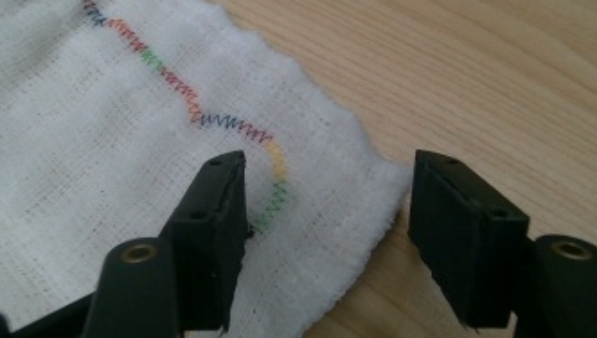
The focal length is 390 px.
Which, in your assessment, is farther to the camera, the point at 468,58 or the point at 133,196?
the point at 468,58

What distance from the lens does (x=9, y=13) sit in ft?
0.431

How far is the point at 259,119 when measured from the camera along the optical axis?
0.124 meters

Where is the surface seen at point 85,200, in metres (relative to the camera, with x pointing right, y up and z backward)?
(-0.052, -0.008, -0.096)

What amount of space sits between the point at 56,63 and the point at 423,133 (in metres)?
0.124

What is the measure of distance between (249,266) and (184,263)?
0.97 inches

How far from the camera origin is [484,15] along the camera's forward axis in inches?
5.56

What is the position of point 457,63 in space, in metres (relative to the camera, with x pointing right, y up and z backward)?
(0.055, 0.036, -0.133)

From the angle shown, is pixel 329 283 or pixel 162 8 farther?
pixel 162 8

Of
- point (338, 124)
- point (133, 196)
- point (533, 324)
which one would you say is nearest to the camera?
point (533, 324)

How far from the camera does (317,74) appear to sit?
131mm

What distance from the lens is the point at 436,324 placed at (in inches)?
4.06

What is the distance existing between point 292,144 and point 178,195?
38 millimetres

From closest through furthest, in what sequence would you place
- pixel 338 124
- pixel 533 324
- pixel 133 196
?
1. pixel 533 324
2. pixel 133 196
3. pixel 338 124

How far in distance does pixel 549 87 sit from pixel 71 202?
149 mm

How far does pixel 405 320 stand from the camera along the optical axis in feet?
0.340

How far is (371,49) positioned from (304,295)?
8.5 centimetres

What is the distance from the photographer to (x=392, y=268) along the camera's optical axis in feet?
0.356

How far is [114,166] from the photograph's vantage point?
0.328ft

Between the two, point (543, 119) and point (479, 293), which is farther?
point (543, 119)

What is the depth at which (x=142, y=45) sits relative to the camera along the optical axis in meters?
0.133

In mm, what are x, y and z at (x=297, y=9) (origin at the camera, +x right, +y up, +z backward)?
(0, 58, -141)

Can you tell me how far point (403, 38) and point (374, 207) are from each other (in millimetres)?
68
